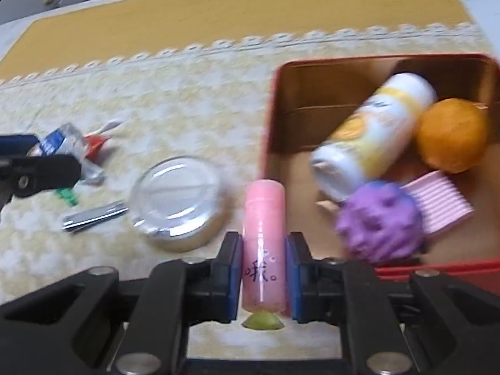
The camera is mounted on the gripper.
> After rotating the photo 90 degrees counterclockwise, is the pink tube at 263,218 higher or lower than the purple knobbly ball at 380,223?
lower
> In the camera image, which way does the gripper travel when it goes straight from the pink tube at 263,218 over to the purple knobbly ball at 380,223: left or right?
right
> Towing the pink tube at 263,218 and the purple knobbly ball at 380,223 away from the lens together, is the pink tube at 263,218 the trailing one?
yes
